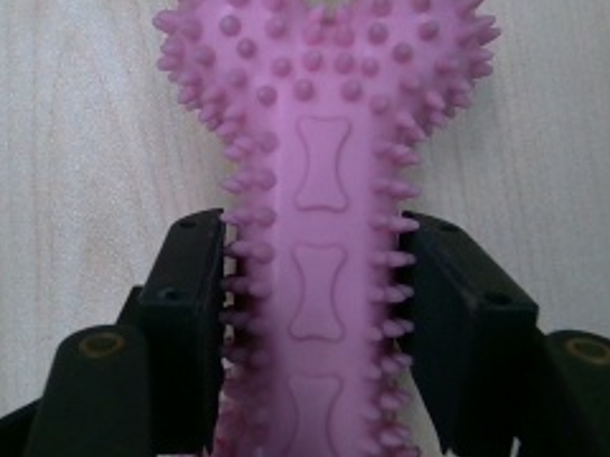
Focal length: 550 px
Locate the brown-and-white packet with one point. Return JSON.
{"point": null}
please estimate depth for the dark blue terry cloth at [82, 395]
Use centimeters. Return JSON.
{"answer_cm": null}
Tell me the distance from the camera to the pink spiked bone toy at [321, 186]. Use centimeters. Return JSON.
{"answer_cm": 7.5}
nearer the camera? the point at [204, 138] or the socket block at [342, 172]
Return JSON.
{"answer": null}
